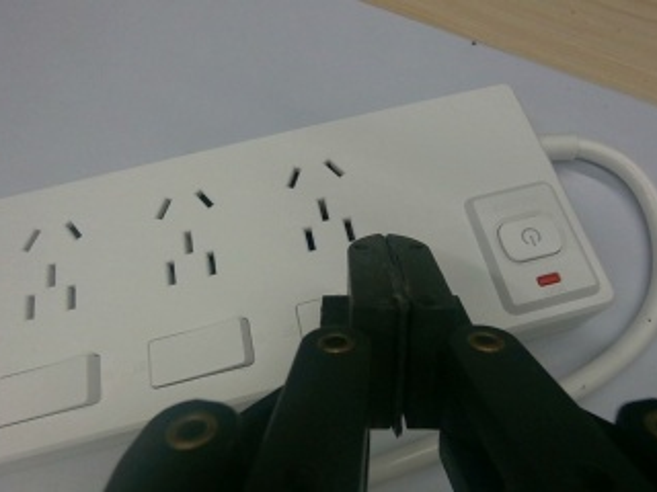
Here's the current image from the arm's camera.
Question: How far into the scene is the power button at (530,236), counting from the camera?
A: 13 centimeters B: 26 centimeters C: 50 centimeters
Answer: A

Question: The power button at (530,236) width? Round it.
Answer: 2 centimeters

